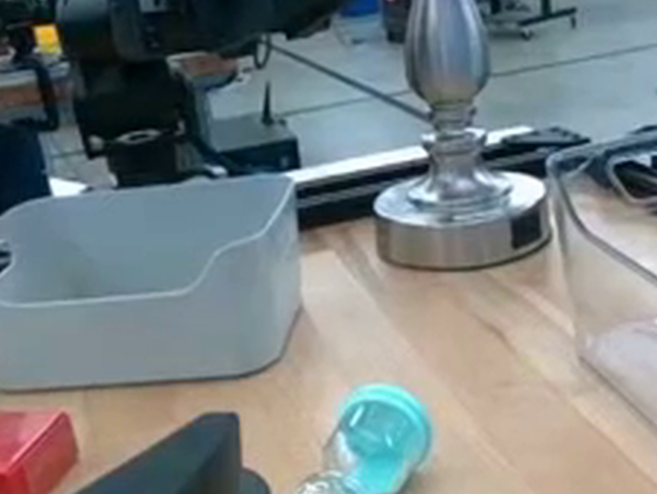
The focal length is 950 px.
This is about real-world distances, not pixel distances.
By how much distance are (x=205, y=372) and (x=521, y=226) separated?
9.65 inches

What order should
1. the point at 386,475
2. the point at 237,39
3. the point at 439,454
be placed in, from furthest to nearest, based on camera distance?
the point at 237,39, the point at 439,454, the point at 386,475

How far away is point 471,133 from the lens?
0.666 metres

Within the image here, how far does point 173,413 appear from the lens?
514 millimetres

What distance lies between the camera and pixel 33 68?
1.919 metres

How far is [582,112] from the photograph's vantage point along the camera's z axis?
166.40 inches

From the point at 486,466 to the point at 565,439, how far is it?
1.63 inches

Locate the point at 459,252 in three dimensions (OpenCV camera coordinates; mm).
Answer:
(90, 4, 647)

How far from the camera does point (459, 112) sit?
659 mm

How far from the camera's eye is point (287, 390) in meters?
0.521

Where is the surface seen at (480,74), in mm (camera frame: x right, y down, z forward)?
(105, -117, 654)

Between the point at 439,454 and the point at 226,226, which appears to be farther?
the point at 226,226

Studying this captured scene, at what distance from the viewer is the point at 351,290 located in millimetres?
642

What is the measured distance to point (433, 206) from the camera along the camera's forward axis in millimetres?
670

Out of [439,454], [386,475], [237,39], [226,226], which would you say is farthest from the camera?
[226,226]

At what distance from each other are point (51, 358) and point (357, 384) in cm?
17.5

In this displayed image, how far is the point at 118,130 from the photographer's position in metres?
0.712

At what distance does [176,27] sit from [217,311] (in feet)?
0.513

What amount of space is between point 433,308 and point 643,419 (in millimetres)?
182

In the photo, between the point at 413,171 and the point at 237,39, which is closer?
the point at 237,39

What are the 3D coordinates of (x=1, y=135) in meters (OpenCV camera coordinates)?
(-0.627, -0.211, 1.872)

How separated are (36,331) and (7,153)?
144.2 centimetres

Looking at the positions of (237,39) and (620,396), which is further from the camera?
(237,39)
